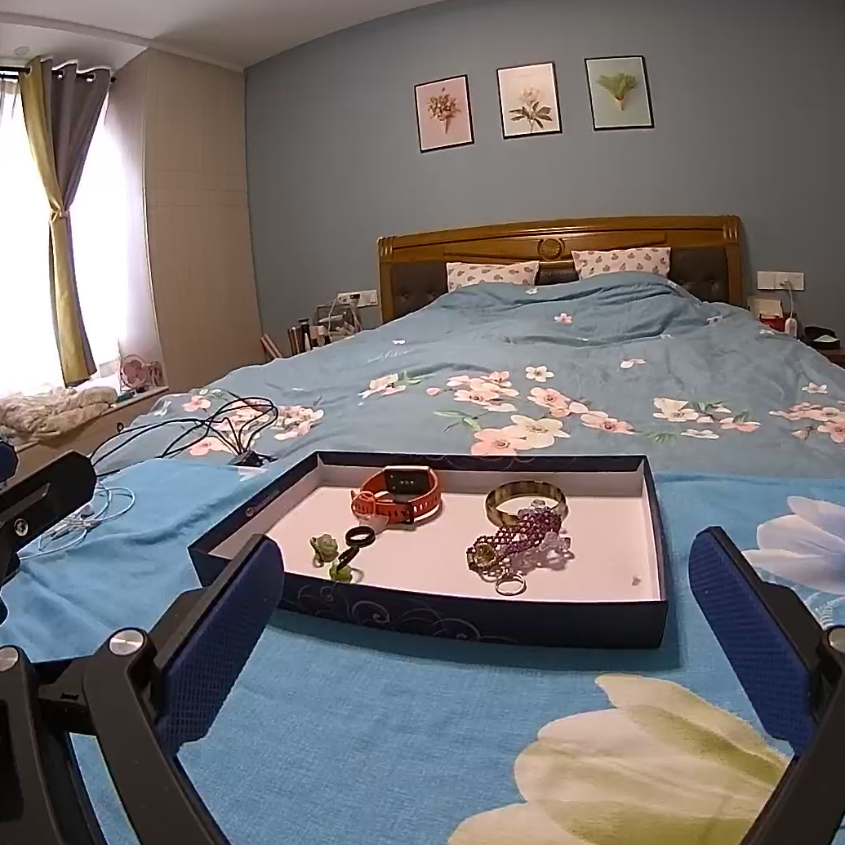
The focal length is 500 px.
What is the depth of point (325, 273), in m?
2.746
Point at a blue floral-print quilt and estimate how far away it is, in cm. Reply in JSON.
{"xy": [360, 760], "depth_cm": 17.0}
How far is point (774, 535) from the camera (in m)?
0.299
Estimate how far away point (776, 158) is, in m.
1.919
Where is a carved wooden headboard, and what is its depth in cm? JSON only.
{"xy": [705, 262], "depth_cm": 206.5}
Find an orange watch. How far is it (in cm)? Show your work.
Position in the image: (401, 483)
Edges: (352, 495), (440, 495)
Size in the image = 440 - 352 = 88 px
True size ~ 7.2 cm
Distance from the camera = focal length * true size / size in the image = 500 * 7.2 / 88 = 40.9 cm
